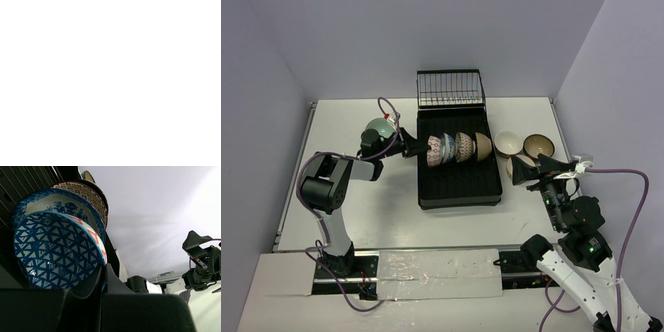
Behind the red-patterned bowl located at (x=57, y=252), at a greater camera distance, sits the surface at (x=218, y=320), by 99 centimeters.
From the camera's viewpoint, the farther of the surface at (x=207, y=318) and the surface at (x=84, y=203) is the surface at (x=207, y=318).
The direct distance between the red-patterned bowl located at (x=57, y=252) and the surface at (x=218, y=320) works out to 153 centimeters.
The camera depth at the surface at (x=213, y=233) is 74 centimeters.
The surface at (x=217, y=301) is at a depth of 106 centimeters.
Of the surface at (x=89, y=218) and the surface at (x=220, y=223), the camera is closer to the surface at (x=89, y=218).
